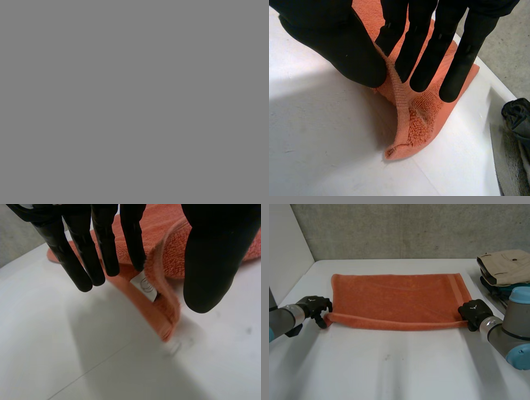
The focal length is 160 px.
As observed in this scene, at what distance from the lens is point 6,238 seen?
492 millimetres

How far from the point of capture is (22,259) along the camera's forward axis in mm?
487

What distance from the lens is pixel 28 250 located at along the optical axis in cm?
53.0

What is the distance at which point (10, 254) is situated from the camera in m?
0.516

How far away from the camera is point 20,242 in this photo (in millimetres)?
510

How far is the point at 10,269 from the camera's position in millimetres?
457
